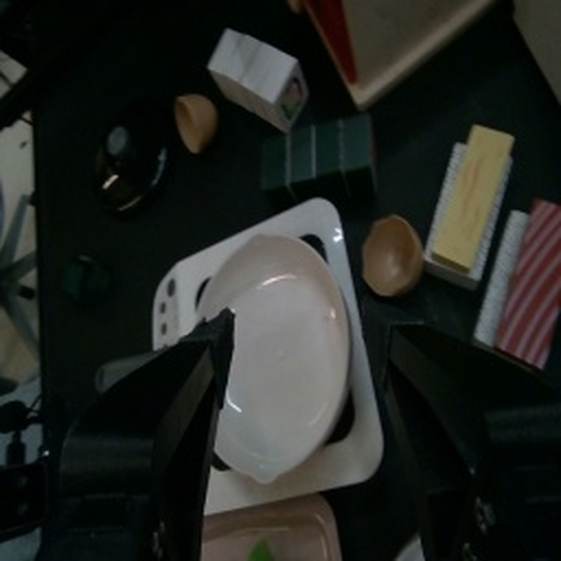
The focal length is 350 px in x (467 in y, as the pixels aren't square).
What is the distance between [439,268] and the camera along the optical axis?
9.43 inches

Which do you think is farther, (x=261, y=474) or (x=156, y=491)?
(x=261, y=474)

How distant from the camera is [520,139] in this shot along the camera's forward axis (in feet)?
0.829

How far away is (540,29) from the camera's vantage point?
0.775 ft

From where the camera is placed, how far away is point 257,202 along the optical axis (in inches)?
12.93

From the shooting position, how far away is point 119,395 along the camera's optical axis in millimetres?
83

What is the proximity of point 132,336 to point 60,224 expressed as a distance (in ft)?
0.608

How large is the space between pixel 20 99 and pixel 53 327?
0.345m

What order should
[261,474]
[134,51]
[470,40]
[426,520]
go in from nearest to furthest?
1. [426,520]
2. [261,474]
3. [470,40]
4. [134,51]

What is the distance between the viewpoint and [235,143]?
14.07 inches

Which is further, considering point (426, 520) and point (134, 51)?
point (134, 51)

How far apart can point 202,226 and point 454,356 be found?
289 millimetres

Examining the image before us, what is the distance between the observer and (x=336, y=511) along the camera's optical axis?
24.0 cm

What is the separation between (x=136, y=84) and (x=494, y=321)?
0.452 metres

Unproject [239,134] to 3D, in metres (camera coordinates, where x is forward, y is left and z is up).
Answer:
(0.358, 0.044, 0.112)

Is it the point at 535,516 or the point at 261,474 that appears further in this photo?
the point at 261,474

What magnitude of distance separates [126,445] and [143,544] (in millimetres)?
14

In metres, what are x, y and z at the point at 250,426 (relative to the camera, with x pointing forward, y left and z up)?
(0.231, 0.021, -0.074)

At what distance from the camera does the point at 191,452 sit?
4.30 inches

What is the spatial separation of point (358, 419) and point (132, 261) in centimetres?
26.9

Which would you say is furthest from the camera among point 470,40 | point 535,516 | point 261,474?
point 470,40

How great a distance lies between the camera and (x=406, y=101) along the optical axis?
0.295m

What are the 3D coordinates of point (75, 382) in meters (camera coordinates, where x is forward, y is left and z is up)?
(0.361, 0.219, -0.082)
